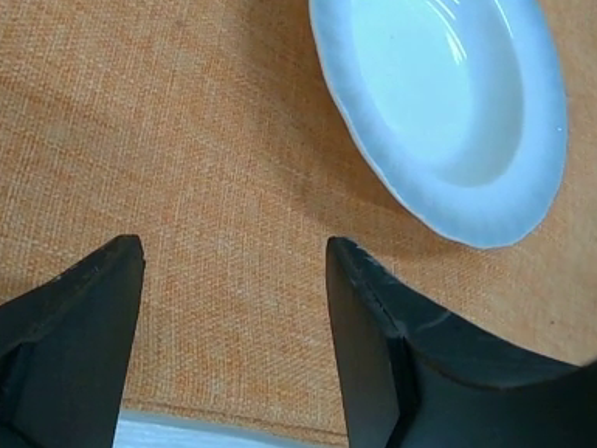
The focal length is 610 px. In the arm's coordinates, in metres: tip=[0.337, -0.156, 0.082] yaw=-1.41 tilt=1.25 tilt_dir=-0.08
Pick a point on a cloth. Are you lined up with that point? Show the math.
Cloth: at (67, 59)
Spot straight below the gripper: (131, 279)
Gap right in the image ≈ -0.029 m
Gap up in the image ≈ 0.072 m
Image right, in the arm's axes = (cos(yaw), sin(yaw)) = (cos(-1.41), sin(-1.41)) = (0.160, -0.987)
Image up, in the arm's axes = (-sin(yaw), cos(yaw)) = (0.987, 0.160)
Move = gap right × image right + gap up × image up = -0.029 × (0.160, -0.987) + 0.072 × (0.987, 0.160) = (0.066, 0.040) m
Goal = tip + move = (0.337, -0.156) + (0.066, 0.040) = (0.403, -0.116) m
Length of the move = √(0.066² + 0.040²) = 0.077 m
Lined up (within 0.02 m)? 0.077 ≥ 0.02, so no
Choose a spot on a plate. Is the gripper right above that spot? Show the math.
Plate: at (439, 59)
Spot straight below the gripper: (131, 279)
Gap right in the image ≈ 0.162 m
Gap up in the image ≈ 0.126 m
Image right, in the arm's axes = (cos(yaw), sin(yaw)) = (cos(-1.41), sin(-1.41)) = (0.160, -0.987)
Image up, in the arm's axes = (-sin(yaw), cos(yaw)) = (0.987, 0.160)
Move = gap right × image right + gap up × image up = 0.162 × (0.160, -0.987) + 0.126 × (0.987, 0.160) = (0.150, -0.140) m
Goal = tip + move = (0.337, -0.156) + (0.150, -0.140) = (0.487, -0.296) m
Length of the move = √(0.150² + (-0.140)²) = 0.205 m
Lined up (within 0.02 m)? 0.205 ≥ 0.02, so no
